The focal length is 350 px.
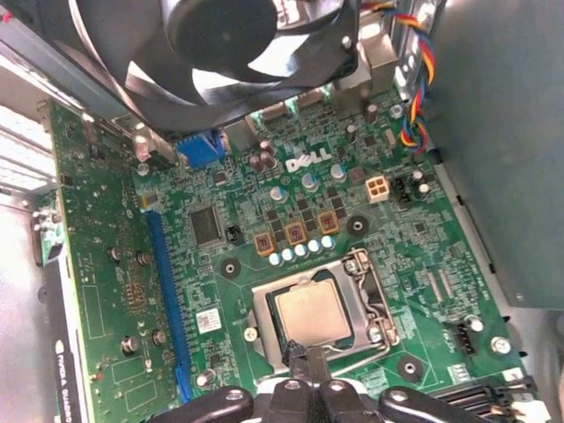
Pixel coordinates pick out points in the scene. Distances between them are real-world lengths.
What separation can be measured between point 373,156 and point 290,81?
7.1 centimetres

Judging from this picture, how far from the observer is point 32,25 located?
3.69 inches

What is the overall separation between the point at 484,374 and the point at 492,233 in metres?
0.069

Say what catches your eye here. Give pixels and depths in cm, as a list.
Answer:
- socket (320, 319): 18.1 cm
- motherboard (263, 264): 20.0 cm

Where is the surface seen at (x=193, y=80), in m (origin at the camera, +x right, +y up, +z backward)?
(-0.037, 0.057, -0.145)

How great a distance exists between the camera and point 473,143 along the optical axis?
16.1 centimetres

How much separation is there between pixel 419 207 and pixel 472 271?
0.043 metres

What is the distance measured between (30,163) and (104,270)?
101mm

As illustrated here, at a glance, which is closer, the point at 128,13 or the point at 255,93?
the point at 128,13

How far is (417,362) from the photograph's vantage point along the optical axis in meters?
0.174

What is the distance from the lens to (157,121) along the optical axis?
0.491ft

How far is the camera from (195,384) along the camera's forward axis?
191 millimetres

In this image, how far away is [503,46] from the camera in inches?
4.64

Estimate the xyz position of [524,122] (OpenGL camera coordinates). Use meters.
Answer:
(0.085, 0.033, -0.121)

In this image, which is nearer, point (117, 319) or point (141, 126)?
point (117, 319)

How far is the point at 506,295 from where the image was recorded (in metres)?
0.179

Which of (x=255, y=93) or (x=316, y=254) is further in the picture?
(x=316, y=254)

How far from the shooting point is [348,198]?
0.653 ft
